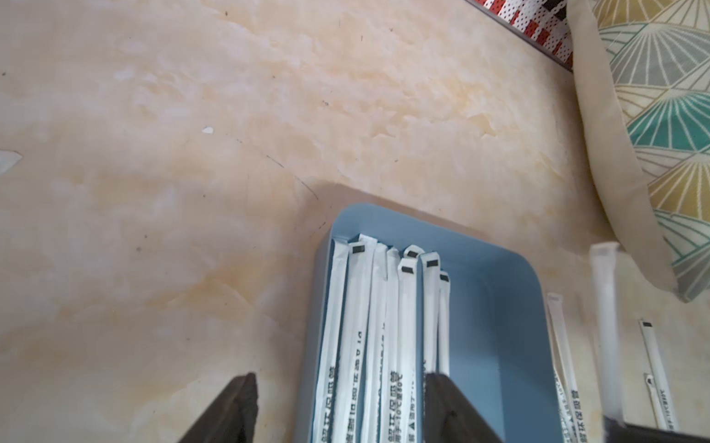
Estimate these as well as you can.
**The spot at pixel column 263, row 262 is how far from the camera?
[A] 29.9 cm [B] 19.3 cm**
[B]

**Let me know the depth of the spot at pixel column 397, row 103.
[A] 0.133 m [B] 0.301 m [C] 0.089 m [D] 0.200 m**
[B]

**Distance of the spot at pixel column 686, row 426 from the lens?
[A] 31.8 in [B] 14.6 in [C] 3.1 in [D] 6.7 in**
[B]

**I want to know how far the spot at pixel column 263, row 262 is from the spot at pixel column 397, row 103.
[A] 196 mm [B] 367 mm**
[A]

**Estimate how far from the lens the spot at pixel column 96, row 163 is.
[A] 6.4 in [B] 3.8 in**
[A]

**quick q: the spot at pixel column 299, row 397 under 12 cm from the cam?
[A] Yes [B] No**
[B]

